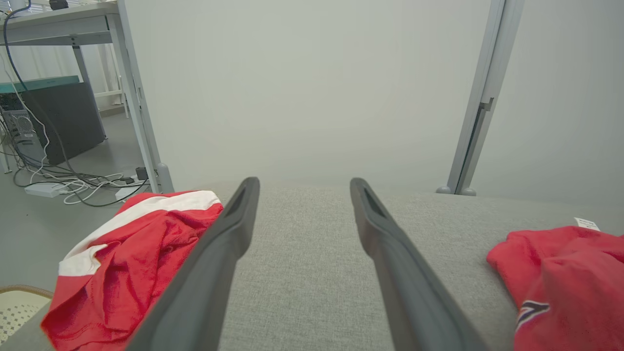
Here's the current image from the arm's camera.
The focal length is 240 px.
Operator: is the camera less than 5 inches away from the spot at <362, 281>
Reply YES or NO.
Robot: NO.
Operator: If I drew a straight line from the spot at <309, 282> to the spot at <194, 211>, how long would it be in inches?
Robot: Looks like 7.0 inches.
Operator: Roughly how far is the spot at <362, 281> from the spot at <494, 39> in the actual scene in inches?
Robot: Straight line: 25.4 inches.
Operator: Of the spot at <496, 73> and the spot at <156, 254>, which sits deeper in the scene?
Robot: The spot at <496, 73>.
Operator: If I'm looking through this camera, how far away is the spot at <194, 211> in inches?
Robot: Roughly 12.4 inches.
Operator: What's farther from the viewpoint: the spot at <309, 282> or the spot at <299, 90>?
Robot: The spot at <299, 90>, by depth.
